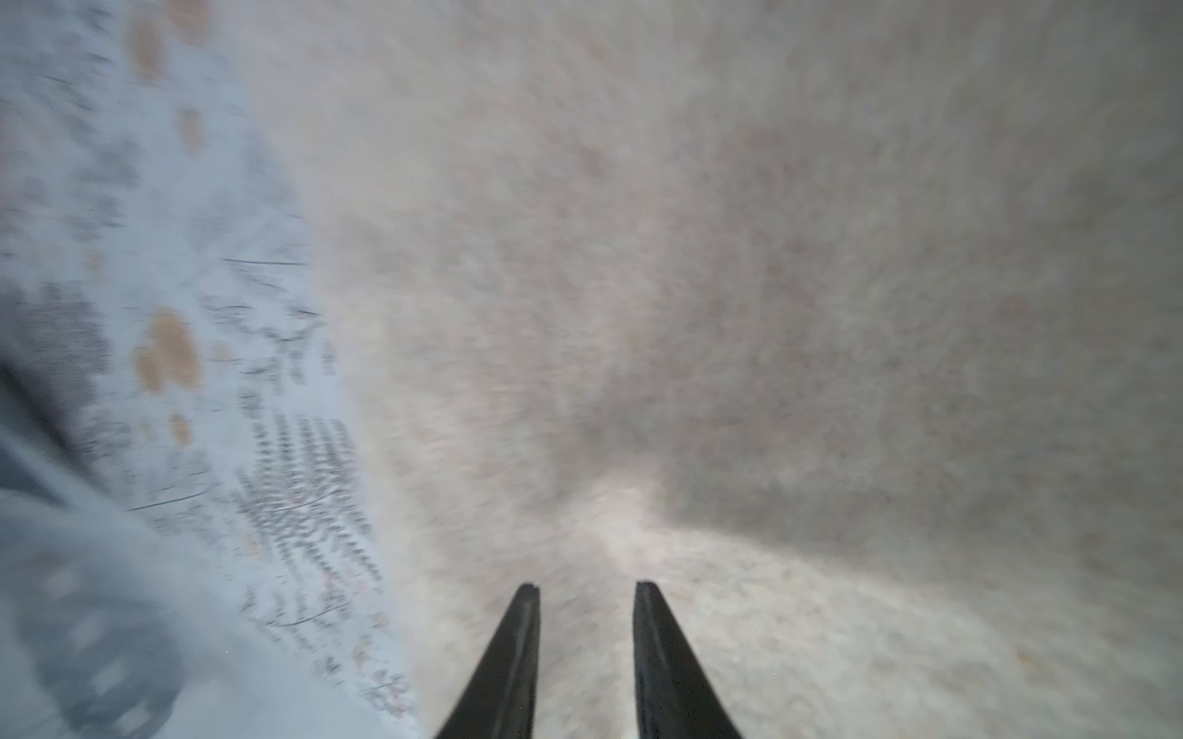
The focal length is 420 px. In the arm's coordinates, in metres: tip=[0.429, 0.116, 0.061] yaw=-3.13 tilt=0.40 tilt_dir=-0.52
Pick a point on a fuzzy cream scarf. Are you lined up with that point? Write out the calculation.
Fuzzy cream scarf: pixel (768, 257)
Spot straight below the gripper: (615, 544)
Gap right in the picture ≈ 0.031 m
Gap up in the picture ≈ 0.073 m
Picture right, in the arm's axes = (cos(yaw), sin(yaw)) = (cos(-3.13), sin(-3.13)) = (-1.000, -0.012)
Picture up, in the arm's axes = (-sin(yaw), cos(yaw)) = (0.012, -1.000)
Move = gap right * picture right + gap up * picture up = 0.031 * (-1.000, -0.012) + 0.073 * (0.012, -1.000) = (-0.030, -0.073) m
New position = tip + move = (0.429, 0.116) + (-0.030, -0.073) = (0.399, 0.043) m
Length of the move = sqrt((-0.030)^2 + (-0.073)^2) = 0.079 m
Lined up (within 0.02 m)? 0.079 >= 0.02, so no
